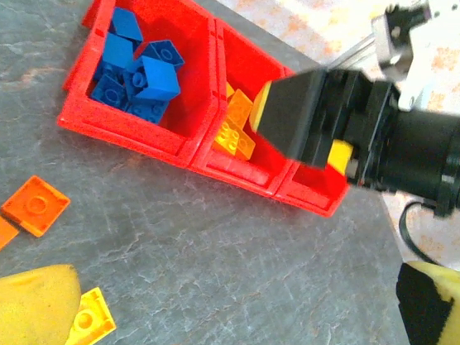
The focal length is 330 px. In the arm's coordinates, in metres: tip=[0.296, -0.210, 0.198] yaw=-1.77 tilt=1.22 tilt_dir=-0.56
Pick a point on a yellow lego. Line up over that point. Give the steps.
Yellow lego: at (93, 324)
Going straight down, the gripper lands at: (37, 339)
Offset right in the picture ≈ 0.028 m
Offset up in the picture ≈ 0.011 m
Picture right, in the arm's axes = (cos(yaw), sin(yaw)) = (cos(-1.77), sin(-1.77)) = (-0.198, -0.980)
Picture up, in the arm's axes = (-sin(yaw), cos(yaw)) = (0.980, -0.198)
Move = offset right × picture right + offset up × picture up = 0.028 × (-0.198, -0.980) + 0.011 × (0.980, -0.198) = (0.005, -0.030) m
Goal = tip + move = (0.296, -0.210) + (0.005, -0.030) = (0.301, -0.240) m
Distance to move = √(0.005² + (-0.030)²) = 0.030 m
Lined up already (within 0.02 m)? 0.030 ≥ 0.02, so no
